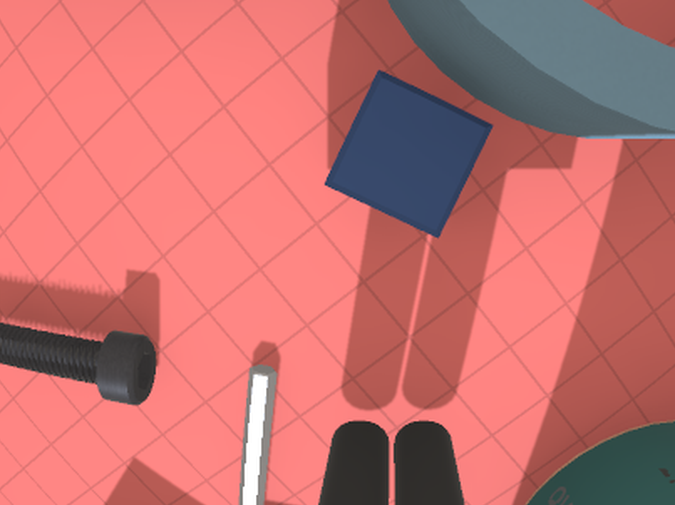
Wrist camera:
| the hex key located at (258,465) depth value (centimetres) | 12 |
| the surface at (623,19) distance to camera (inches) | 4 |
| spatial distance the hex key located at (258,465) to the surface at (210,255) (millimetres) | 48 |
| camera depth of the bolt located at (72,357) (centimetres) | 12 |
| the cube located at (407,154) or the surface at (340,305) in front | cube located at (407,154) |
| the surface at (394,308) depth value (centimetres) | 12 |
